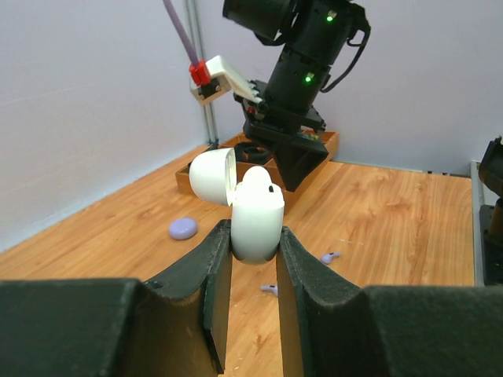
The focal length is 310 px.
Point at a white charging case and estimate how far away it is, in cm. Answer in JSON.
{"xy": [255, 199], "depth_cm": 11.3}
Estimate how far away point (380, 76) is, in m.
0.707
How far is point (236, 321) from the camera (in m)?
0.367
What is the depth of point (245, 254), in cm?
11.8
